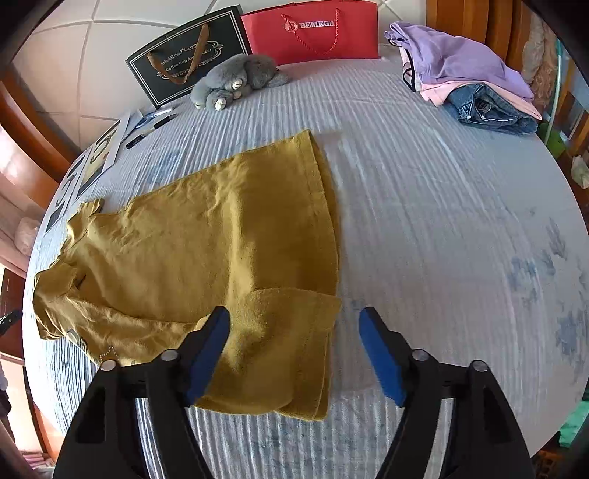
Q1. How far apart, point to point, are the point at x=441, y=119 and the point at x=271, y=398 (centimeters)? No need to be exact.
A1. approximately 38 centimeters

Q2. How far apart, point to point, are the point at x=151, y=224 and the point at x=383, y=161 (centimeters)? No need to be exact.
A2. approximately 28 centimeters

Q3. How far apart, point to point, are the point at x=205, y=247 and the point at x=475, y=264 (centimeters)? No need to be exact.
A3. approximately 26 centimeters

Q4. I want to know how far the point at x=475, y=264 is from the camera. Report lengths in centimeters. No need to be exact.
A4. approximately 16 centimeters

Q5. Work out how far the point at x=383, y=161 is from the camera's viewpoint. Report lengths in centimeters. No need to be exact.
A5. approximately 22 centimeters

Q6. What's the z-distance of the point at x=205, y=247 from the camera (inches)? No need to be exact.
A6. approximately 9 inches

